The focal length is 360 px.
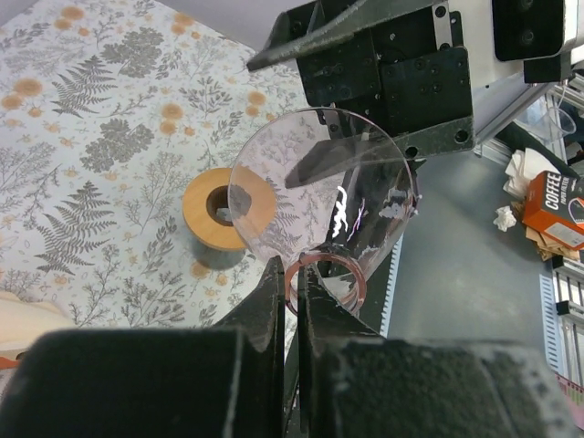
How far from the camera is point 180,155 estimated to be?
64.8 centimetres

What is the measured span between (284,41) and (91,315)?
0.467m

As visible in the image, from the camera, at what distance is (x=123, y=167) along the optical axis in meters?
0.605

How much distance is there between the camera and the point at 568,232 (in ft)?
2.471

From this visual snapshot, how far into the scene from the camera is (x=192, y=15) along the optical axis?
0.827 m

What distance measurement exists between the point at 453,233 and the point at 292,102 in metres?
0.450

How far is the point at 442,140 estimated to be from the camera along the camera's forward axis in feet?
0.716

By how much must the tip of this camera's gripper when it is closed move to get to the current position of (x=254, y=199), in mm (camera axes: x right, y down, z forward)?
(-19, -30, 26)

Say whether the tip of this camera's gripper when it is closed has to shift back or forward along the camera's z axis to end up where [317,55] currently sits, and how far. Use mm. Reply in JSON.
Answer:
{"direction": "forward", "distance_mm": 75}

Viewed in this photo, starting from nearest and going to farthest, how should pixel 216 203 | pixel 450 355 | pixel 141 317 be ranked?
1. pixel 450 355
2. pixel 216 203
3. pixel 141 317

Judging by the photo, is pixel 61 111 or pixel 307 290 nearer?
pixel 307 290

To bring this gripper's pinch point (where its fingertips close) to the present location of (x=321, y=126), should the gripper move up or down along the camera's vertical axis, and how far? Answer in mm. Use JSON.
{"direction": "up", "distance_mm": 70}

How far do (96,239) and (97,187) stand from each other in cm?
9.2

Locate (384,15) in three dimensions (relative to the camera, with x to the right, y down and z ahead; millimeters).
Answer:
(45, -106, 183)

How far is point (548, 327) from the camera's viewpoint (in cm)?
71.8

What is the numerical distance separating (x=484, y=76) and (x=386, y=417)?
24.2 centimetres

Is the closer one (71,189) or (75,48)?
(71,189)

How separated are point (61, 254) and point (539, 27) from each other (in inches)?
23.39

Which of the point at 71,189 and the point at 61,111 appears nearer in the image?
the point at 71,189

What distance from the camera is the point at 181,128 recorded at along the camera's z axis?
0.675m

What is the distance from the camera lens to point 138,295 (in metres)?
0.522

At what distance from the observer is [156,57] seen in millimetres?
734

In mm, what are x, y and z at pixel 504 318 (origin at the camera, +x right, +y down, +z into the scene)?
(408, 194, 700)

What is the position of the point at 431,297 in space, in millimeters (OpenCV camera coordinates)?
(252, 145, 671)

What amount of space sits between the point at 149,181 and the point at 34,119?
21.5 centimetres

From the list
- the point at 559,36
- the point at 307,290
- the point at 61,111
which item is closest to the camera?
the point at 307,290

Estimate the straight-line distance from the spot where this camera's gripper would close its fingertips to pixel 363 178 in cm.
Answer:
6.8
